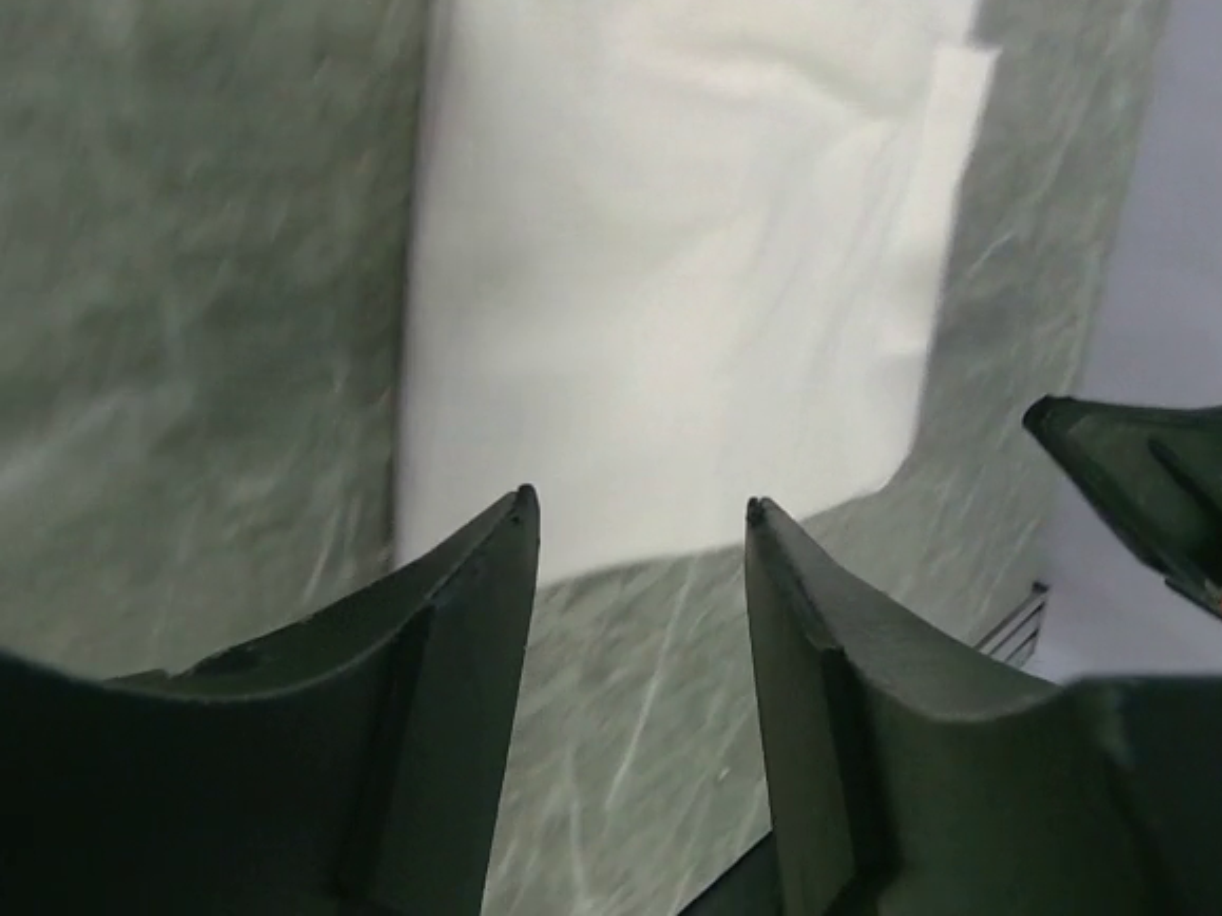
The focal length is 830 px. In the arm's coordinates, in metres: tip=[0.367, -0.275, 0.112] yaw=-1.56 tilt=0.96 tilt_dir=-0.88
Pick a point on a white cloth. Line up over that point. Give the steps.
White cloth: at (705, 108)
Going straight down, the gripper lands at: (371, 396)
Offset right in the picture ≈ 0.121 m
Offset up in the picture ≈ 0.071 m
Picture right, in the arm's axes = (cos(yaw), sin(yaw)) = (cos(-1.56), sin(-1.56)) = (0.011, -1.000)
Picture up, in the arm's axes = (-sin(yaw), cos(yaw)) = (1.000, 0.011)
Move = offset right · picture right + offset up · picture up = 0.121 · (0.011, -1.000) + 0.071 · (1.000, 0.011) = (0.072, -0.120) m
Goal = tip + move = (0.367, -0.275) + (0.072, -0.120) = (0.439, -0.395) m
Length of the move = √(0.072² + (-0.120)²) = 0.140 m
Already lined up (within 0.02 m)? 0.140 ≥ 0.02, so no
